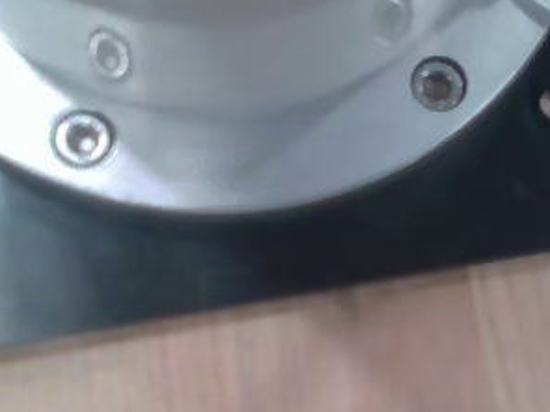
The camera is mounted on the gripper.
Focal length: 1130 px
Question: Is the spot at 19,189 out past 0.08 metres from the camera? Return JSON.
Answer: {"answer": true}

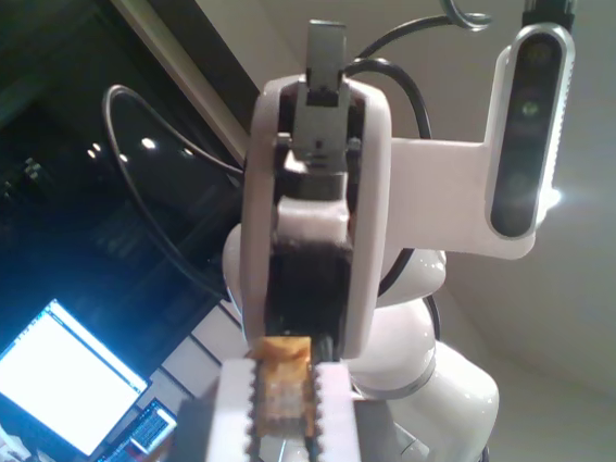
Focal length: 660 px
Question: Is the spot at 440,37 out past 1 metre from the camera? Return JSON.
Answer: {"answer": true}

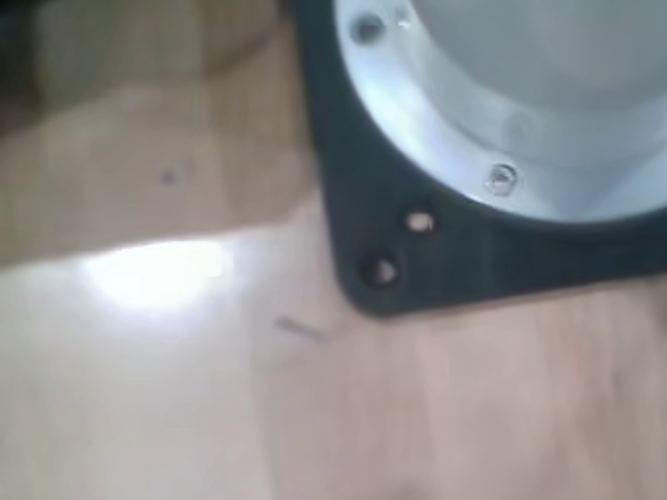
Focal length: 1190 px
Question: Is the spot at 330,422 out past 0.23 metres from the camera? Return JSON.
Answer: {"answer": true}

